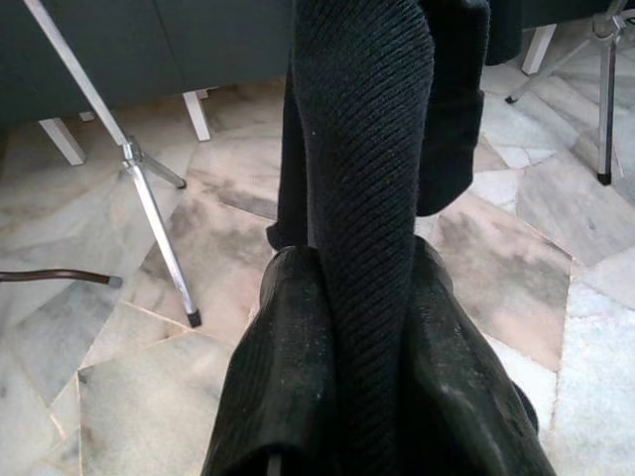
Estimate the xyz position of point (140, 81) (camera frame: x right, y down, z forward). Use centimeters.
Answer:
(-43.8, -37.9, 96.7)

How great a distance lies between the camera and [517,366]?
2.470 feet

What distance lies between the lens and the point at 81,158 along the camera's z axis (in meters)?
1.20

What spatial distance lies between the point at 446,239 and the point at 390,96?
932mm

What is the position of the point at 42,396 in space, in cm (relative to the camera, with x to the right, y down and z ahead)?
(-54.5, 31.2, 77.7)

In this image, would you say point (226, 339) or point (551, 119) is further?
point (551, 119)

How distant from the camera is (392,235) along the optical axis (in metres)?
0.06

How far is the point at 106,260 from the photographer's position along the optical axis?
96.9 cm

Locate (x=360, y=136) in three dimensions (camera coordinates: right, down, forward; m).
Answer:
(0.006, -0.016, 0.062)

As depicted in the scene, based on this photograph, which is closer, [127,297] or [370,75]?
[370,75]

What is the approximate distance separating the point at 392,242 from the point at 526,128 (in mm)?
1305

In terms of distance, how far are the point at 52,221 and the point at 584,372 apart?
50.79 inches

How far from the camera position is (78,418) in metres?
0.74

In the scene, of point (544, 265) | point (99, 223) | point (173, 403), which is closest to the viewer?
point (173, 403)

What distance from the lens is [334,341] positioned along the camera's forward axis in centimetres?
6.2

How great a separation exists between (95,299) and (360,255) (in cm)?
99.5

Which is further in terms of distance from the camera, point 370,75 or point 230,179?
point 230,179

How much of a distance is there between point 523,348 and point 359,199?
842 millimetres

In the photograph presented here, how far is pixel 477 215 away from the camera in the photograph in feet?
3.23

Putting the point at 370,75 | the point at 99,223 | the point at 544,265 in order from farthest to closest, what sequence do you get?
the point at 99,223
the point at 544,265
the point at 370,75

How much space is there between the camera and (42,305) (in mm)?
903

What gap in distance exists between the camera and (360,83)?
0.06 m

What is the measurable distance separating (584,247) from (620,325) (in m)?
0.19
